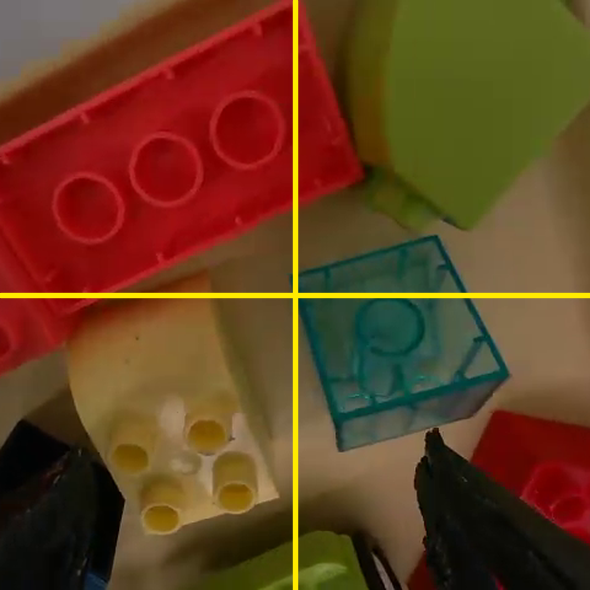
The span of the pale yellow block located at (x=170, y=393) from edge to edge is 3.3cm.
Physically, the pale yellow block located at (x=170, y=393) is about 5.0cm in length.
